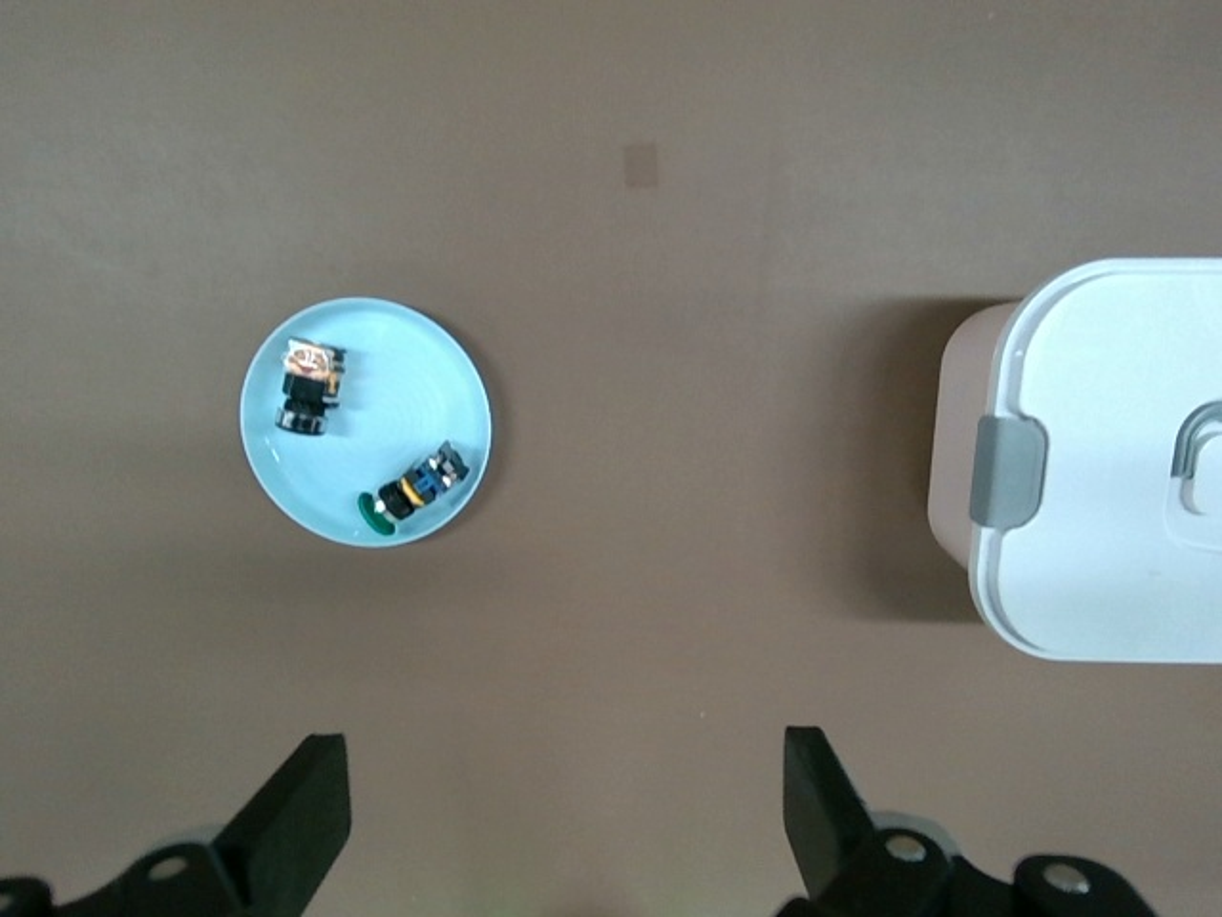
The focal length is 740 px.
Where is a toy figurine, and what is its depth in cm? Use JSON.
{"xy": [443, 469], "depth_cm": 53.6}
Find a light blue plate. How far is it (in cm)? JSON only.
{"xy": [413, 396], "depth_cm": 55.8}
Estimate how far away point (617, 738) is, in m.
0.620
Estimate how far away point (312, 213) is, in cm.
53.2
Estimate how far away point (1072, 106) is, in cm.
52.5
